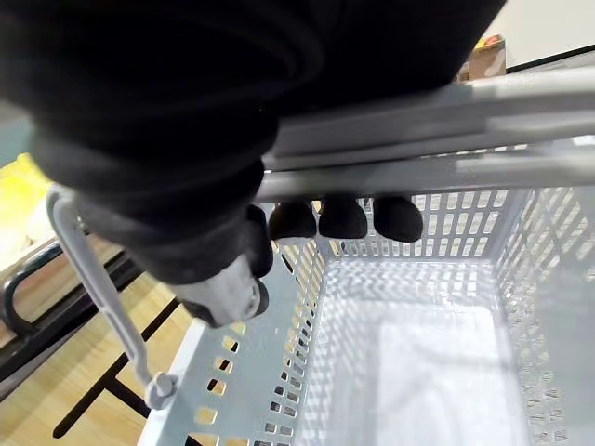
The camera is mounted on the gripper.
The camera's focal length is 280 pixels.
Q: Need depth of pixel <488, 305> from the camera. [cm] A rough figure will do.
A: 31 centimeters
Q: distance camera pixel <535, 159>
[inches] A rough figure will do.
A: 3 inches
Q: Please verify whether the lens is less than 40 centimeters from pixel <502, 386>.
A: yes
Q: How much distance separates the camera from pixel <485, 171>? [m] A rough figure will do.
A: 0.08 meters
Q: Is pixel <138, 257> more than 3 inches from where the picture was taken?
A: no
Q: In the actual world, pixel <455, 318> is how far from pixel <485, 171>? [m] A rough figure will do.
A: 0.29 meters
